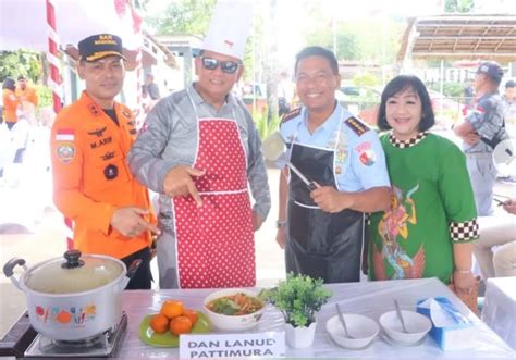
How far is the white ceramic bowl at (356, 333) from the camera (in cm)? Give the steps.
Edges: (326, 330), (379, 330)
True size ≈ 12.5 cm
Size in pixels = 379 − 326 = 53 px
Focal length ≈ 490 px
Depth = focal length × true size ÷ size in pixels = 490 × 12.5 ÷ 53 = 115.6 cm
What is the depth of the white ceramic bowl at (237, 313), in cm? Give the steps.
Edges: (203, 306), (264, 306)
True size ≈ 13.9 cm
Size in pixels = 264 − 203 = 61 px
Depth = focal length × true size ÷ size in pixels = 490 × 13.9 ÷ 61 = 111.7 cm
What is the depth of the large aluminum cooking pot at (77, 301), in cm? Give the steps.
Edges: (3, 271), (136, 271)
True size ≈ 26.8 cm
Size in pixels = 136 − 3 = 133 px
Depth = focal length × true size ÷ size in pixels = 490 × 26.8 ÷ 133 = 98.7 cm
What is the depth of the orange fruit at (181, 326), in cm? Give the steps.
Edges: (169, 326), (192, 326)
True size ≈ 5.4 cm
Size in pixels = 192 − 169 = 23 px
Depth = focal length × true size ÷ size in pixels = 490 × 5.4 ÷ 23 = 115.0 cm
